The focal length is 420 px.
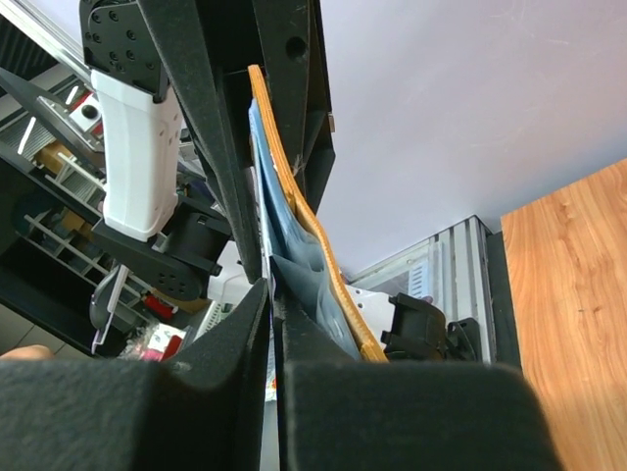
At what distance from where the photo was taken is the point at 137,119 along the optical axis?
310 mm

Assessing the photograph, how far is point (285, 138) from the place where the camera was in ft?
0.513

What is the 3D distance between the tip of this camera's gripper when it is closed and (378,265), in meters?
0.700

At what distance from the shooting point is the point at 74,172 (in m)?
4.089

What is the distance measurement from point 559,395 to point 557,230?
0.757 feet

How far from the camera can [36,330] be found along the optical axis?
3583 millimetres

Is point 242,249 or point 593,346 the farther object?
point 593,346

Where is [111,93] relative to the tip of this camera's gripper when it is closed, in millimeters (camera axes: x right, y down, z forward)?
(-132, -120, 144)

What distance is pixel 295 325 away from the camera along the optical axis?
0.324 ft

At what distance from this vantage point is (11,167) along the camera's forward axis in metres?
3.980

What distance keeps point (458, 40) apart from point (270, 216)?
0.518 metres

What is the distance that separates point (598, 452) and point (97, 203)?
4.562 m

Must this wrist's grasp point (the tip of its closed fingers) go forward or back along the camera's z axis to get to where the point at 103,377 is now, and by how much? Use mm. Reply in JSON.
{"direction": "back", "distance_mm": 116}

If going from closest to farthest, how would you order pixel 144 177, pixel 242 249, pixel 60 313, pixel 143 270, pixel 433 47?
pixel 242 249, pixel 144 177, pixel 143 270, pixel 433 47, pixel 60 313

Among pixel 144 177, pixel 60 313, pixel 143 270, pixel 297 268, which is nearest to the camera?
pixel 297 268

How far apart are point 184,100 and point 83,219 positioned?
4.712 meters

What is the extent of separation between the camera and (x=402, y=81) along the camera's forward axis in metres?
0.594

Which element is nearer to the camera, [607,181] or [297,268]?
[297,268]

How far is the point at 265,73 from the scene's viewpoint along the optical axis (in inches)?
6.25

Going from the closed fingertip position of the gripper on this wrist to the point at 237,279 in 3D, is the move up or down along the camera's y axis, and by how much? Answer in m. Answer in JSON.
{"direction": "down", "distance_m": 0.026}

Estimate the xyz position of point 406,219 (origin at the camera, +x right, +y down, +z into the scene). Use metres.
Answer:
(0.162, -0.029, 0.754)

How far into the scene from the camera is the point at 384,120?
2.096ft

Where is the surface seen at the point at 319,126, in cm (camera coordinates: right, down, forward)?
(0.3, -5.0, 19.2)

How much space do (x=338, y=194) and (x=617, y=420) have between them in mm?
490

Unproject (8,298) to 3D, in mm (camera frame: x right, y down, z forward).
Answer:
(-2616, 541, 3454)

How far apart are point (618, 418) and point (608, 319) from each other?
0.103 meters

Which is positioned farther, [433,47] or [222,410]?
[433,47]
